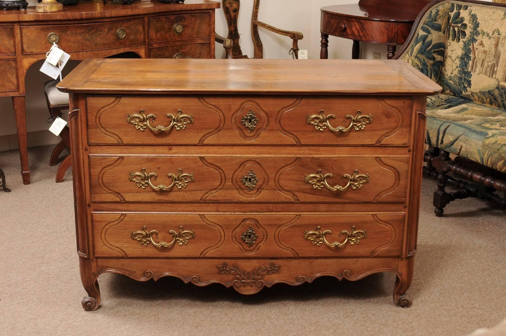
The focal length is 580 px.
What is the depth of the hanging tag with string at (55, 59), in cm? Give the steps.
Edge pixels: (60, 47), (48, 75)
Real size ~ 15.7 cm
Size in the image = sqrt((60 - 48)**2 + (75 - 47)**2) = 30 px
Distance from the camera = focal length * real size / size in the image = 580 * 15.7 / 30 = 303.5 cm
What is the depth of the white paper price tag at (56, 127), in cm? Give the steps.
Edge pixels: (62, 119), (52, 133)
Real size ~ 9.3 cm
Size in the image = sqrt((62 - 52)**2 + (133 - 119)**2) = 17 px
Distance from the camera = focal length * real size / size in the image = 580 * 9.3 / 17 = 317.3 cm
